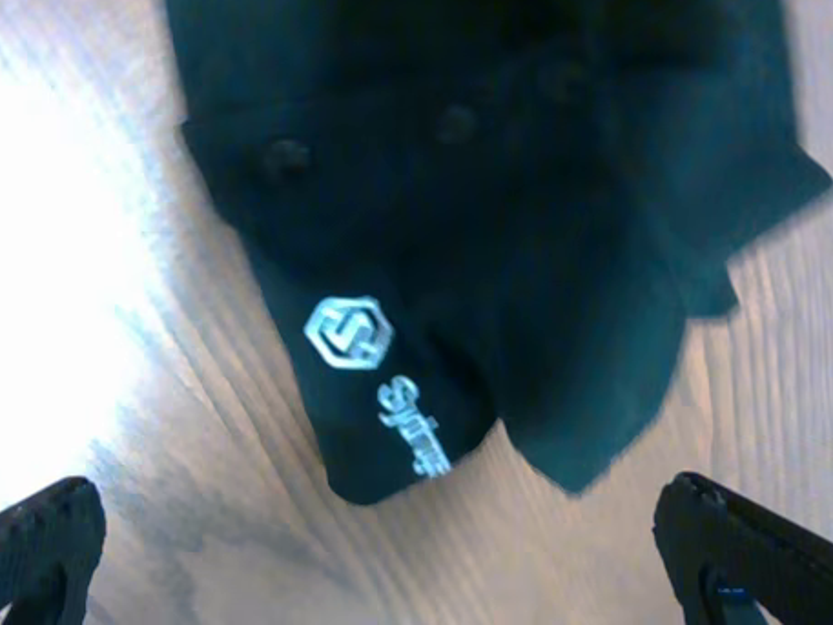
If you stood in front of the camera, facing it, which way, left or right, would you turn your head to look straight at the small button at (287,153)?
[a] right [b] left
a
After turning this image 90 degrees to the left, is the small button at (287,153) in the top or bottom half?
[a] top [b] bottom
b
